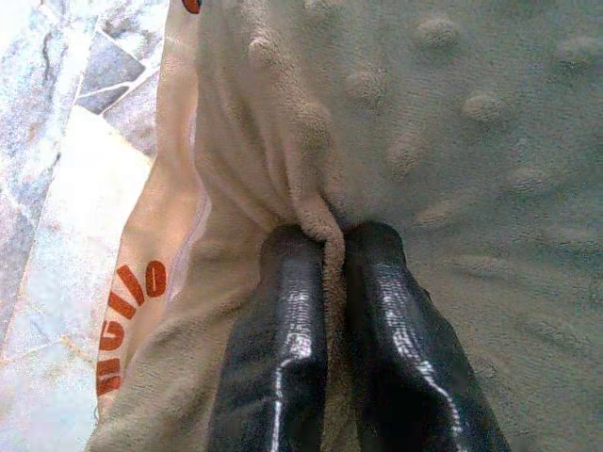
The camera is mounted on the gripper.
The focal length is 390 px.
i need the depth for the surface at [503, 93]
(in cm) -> ~8.0 centimetres
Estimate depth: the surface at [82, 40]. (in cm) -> ~54.7 centimetres
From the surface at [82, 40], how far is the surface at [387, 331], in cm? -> ~65.4 centimetres
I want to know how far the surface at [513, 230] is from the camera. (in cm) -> ~9.4 centimetres
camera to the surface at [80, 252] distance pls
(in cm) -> ~46.0 centimetres
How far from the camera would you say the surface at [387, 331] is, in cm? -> ~6.1 centimetres
